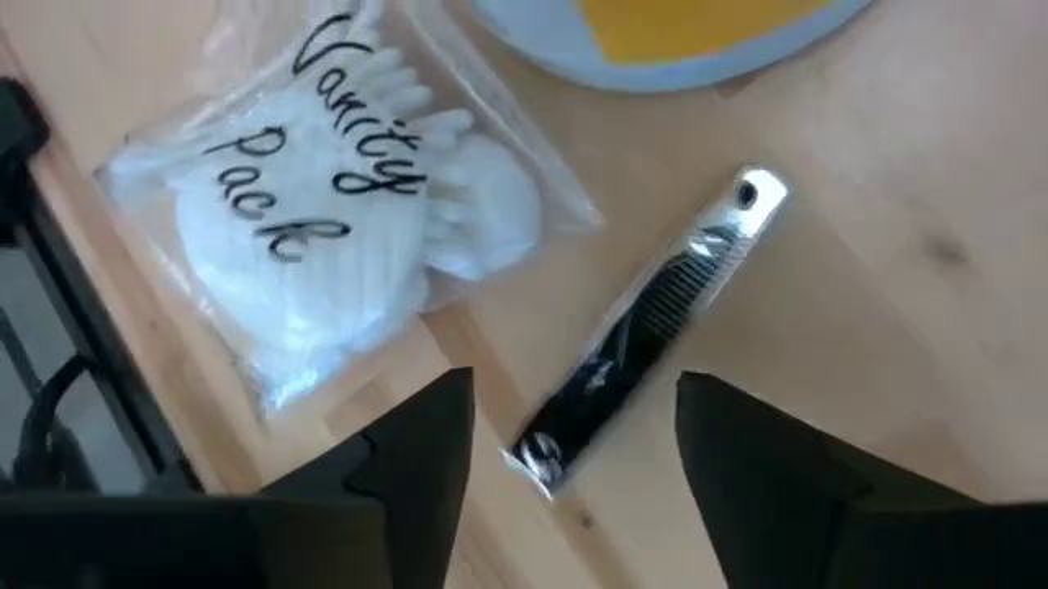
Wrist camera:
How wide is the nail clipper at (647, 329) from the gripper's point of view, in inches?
0.6 inches.
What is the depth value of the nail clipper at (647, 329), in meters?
0.117 meters.
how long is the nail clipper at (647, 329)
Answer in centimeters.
8.7 centimeters.
